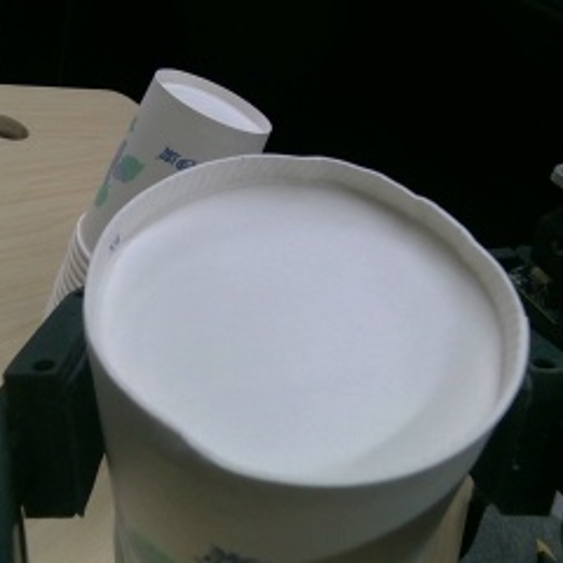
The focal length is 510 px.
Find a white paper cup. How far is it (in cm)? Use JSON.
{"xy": [308, 324], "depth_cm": 7.6}
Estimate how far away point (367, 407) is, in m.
0.07
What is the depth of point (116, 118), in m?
0.63
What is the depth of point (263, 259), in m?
0.08
